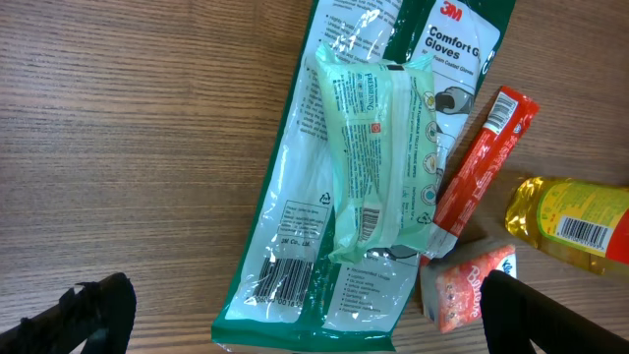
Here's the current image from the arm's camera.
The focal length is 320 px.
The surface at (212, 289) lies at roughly 8 inches from the camera.
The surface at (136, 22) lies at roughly 7 inches from the camera.
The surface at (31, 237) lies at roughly 7 inches from the camera.
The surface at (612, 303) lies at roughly 13 inches from the camera.
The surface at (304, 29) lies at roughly 8 inches from the camera.
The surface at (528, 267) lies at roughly 12 inches from the camera.
